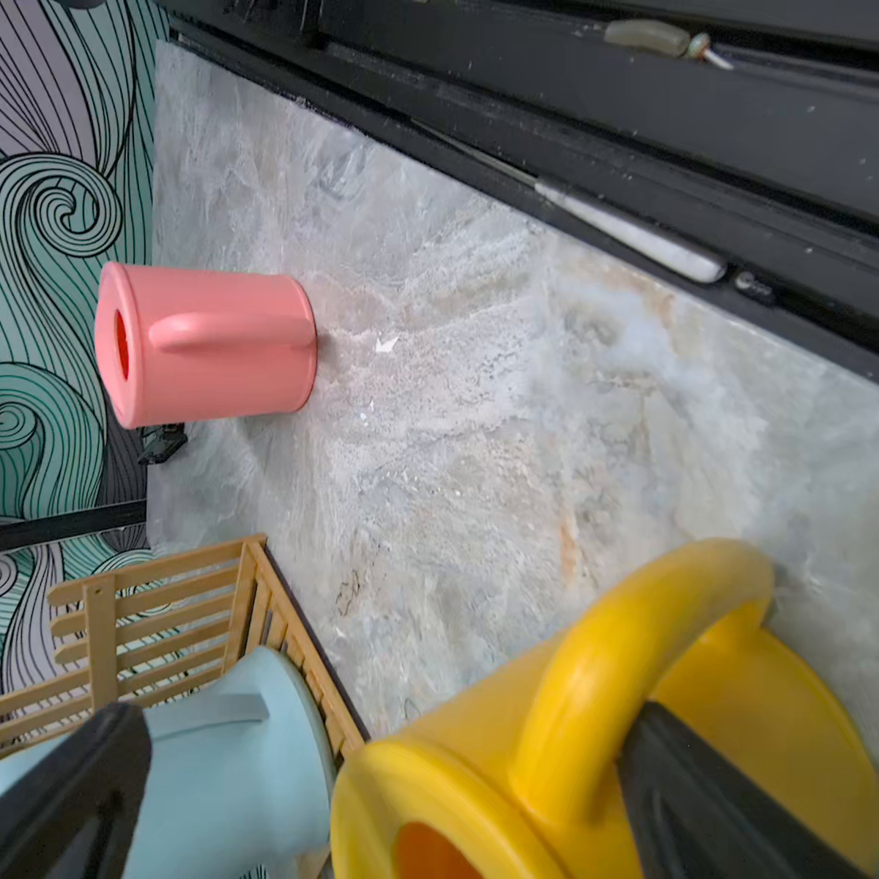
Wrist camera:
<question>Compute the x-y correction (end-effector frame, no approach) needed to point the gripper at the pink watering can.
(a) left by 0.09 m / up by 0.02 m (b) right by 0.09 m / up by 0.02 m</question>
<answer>a</answer>
